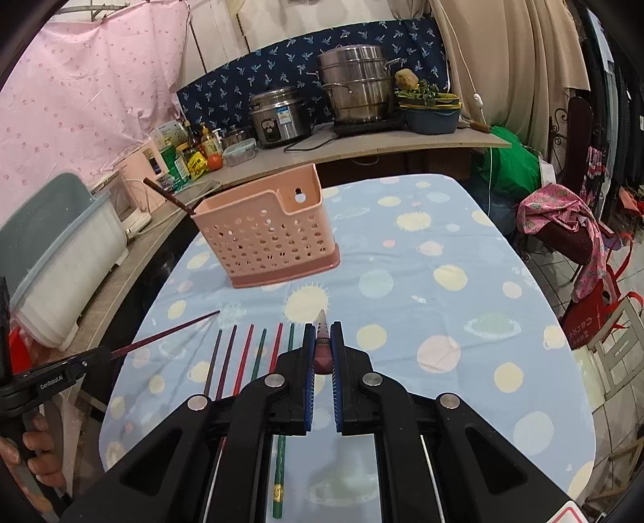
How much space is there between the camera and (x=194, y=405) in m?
0.062

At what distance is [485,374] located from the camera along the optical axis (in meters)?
0.202

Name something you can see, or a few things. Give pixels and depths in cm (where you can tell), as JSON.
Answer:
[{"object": "basket", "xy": [268, 237], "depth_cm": 33.8}, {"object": "rice cooker", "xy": [277, 117], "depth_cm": 88.3}, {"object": "steel steamer pot", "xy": [356, 85], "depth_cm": 71.3}, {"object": "chair", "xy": [567, 244]}]

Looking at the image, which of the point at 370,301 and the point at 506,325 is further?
the point at 370,301

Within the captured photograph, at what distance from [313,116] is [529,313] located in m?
1.314

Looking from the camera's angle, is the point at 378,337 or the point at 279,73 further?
the point at 279,73

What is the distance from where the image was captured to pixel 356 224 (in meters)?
0.452

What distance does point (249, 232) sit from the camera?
331 millimetres

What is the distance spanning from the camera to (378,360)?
253 millimetres

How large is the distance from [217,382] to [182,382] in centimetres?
6.3

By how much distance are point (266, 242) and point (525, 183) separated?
3.336 ft

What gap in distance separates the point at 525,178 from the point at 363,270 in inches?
36.07

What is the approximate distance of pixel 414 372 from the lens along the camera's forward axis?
0.230 m

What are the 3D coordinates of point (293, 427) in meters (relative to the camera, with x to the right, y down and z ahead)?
(-0.009, 0.048, 0.065)

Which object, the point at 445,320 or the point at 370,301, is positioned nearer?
the point at 445,320

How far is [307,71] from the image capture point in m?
0.946

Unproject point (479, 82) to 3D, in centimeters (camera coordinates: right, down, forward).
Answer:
(74.0, -89.3, 75.1)

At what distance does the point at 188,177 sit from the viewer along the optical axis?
0.933 m
